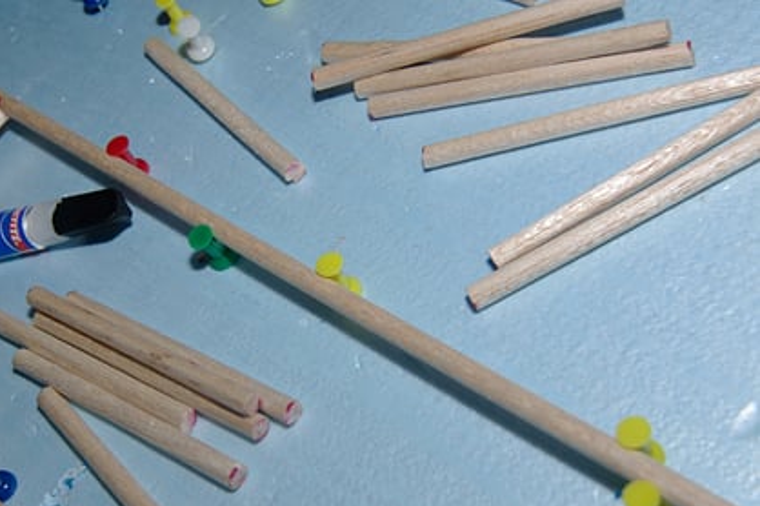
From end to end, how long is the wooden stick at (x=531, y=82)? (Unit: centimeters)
11.1 centimeters
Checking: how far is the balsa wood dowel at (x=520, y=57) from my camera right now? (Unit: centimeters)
51.0 centimeters
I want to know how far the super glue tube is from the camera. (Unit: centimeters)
56.0 centimeters
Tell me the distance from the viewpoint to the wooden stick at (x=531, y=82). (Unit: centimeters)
50.7 centimeters
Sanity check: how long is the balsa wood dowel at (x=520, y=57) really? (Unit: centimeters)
10.9 centimeters
